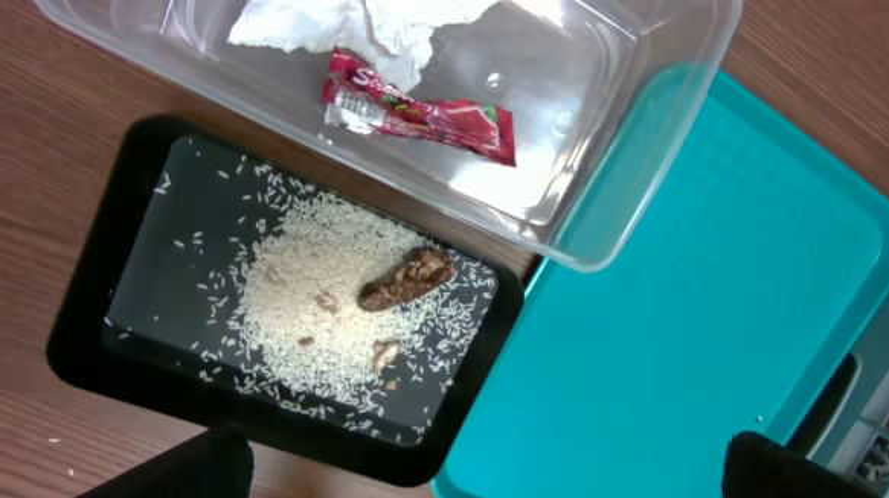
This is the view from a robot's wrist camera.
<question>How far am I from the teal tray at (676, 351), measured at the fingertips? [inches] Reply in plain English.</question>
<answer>The gap from the gripper tips to the teal tray is around 14.9 inches.</answer>
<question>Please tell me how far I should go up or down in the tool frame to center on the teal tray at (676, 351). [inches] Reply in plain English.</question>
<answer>The TCP, moving up or down in the gripper frame to center on the teal tray at (676, 351), needs to go 7.0 inches down.</answer>
